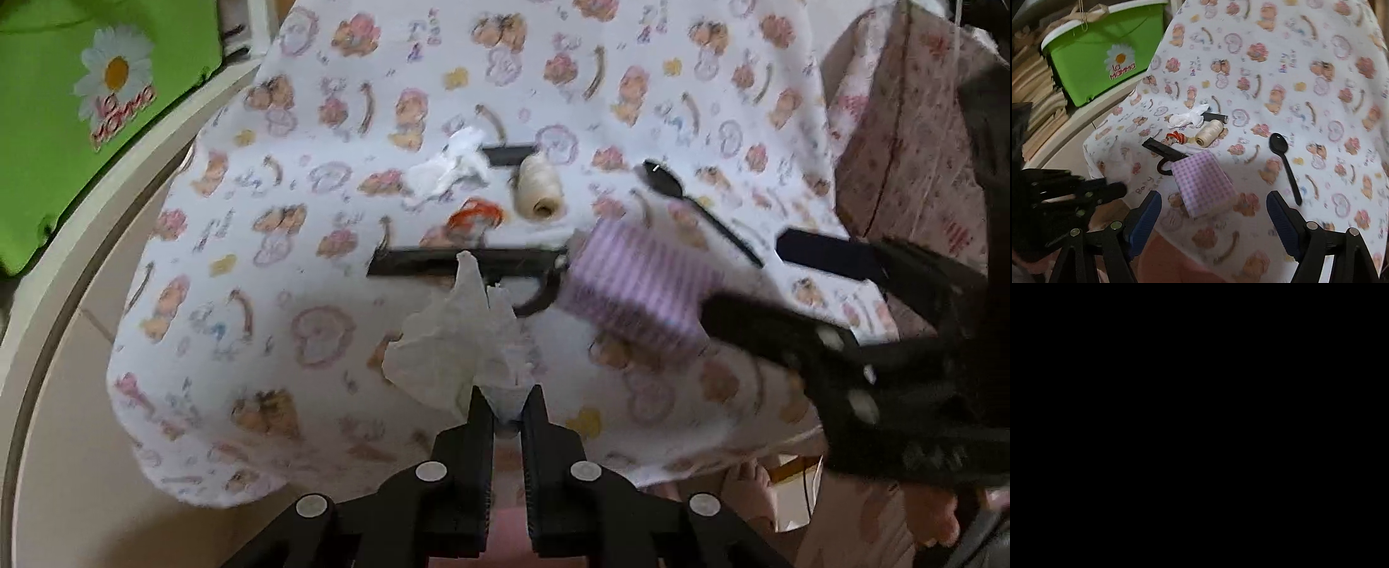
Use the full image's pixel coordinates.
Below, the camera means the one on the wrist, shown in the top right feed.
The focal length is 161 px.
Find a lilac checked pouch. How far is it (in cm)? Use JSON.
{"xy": [1204, 184], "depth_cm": 16.0}
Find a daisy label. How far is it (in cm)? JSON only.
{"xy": [1121, 58], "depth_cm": 39.0}
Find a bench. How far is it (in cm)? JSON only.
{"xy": [1305, 82], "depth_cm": 19.3}
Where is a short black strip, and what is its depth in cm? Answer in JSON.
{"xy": [1214, 116], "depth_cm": 27.2}
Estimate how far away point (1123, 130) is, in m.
0.287
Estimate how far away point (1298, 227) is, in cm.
6.7
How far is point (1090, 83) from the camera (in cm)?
35.1
